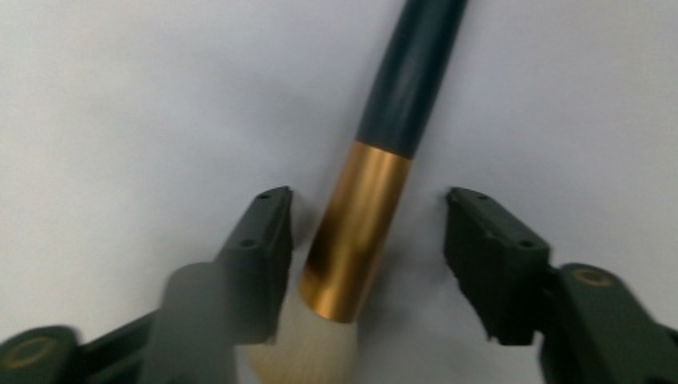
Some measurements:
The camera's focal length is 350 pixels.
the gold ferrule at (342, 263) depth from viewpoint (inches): 3.6
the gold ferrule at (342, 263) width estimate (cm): 1.7
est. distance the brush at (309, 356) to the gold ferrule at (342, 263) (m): 0.027
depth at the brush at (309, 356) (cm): 9.2
